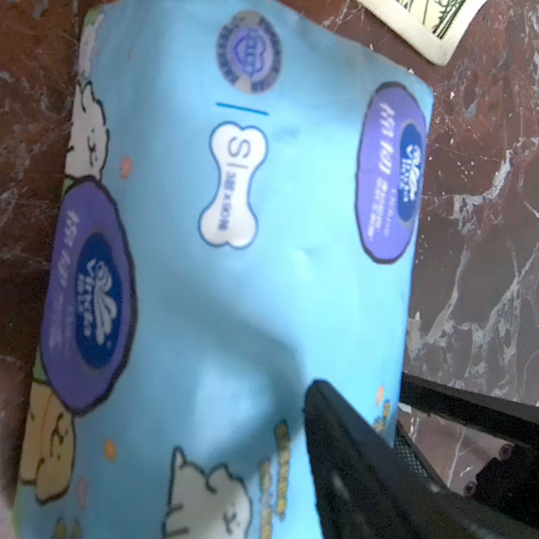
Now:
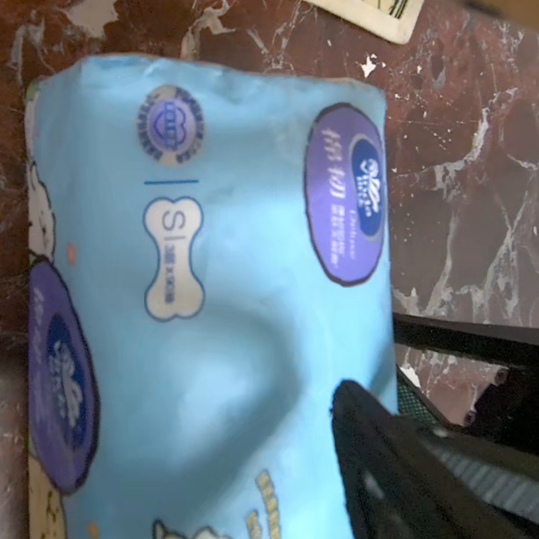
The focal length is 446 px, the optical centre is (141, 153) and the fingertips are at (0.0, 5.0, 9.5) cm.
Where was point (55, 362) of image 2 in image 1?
[86, 281]
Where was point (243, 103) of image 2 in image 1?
[318, 50]
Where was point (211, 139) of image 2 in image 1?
[285, 76]
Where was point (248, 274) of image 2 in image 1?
[298, 220]
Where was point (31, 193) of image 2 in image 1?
[77, 116]
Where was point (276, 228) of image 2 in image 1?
[329, 182]
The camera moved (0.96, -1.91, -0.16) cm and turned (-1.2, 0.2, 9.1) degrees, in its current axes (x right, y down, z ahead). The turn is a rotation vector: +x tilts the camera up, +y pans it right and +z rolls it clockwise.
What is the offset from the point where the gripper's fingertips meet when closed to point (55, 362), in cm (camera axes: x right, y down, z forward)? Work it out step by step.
Match in image 1: (86, 281)
Lens distortion: small
Without the rotation = (86, 281) rotated by (1.2, -0.2, -9.1) degrees = (105, 278)
Shift in y = 278 − 362 = -84 px
Pixels from centre = 278 − 153 = 125 px
Depth = (focal length × move down − pixels from centre × move ahead) / shift = (446 × (-1.91) − 125 × (-0.16)) / (-84) = (-851.86 − (-20)) / (-84) = -831.86 / (-84) = 9.9 cm
Right of the camera ≈ -1.9 cm
Down from the camera ≈ 4.4 cm
Offset = (right, down, depth) − fingertips = (-1.9, 4.4, 9.9) − (0.0, 5.0, 9.5) = (-1.9, -0.6, 0.4) cm
Is that point where the fingertips would close? maybe
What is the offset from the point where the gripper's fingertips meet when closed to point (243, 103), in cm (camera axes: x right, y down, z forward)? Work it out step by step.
Match in image 1: (318, 50)
Lens distortion: small
Without the rotation = (318, 50) rotated by (1.2, -0.2, -9.1) degrees = (298, 14)
Shift in y = 14 − 103 = -89 px
Pixels from centre = 14 − 153 = -139 px
Depth = (focal length × move down − pixels from centre × move ahead) / shift = (446 × (-1.91) − (-139) × (-0.16)) / (-89) = (-851.86 − 22.24) / (-89) = -874.1 / (-89) = 9.8 cm
Right of the camera = (x − centre x) × depth / focal length = (243 − 141) × 9.8 / 446 = 2.2 cm
Down from the camera = (y − centre y) × depth / focal length = (103 − 153) × 9.8 / 446 = -1.1 cm
Offset = (right, down, depth) − fingertips = (2.2, -1.1, 9.8) − (0.0, 5.0, 9.5) = (2.2, -6.1, 0.3) cm
Is that point where the fingertips would close? no
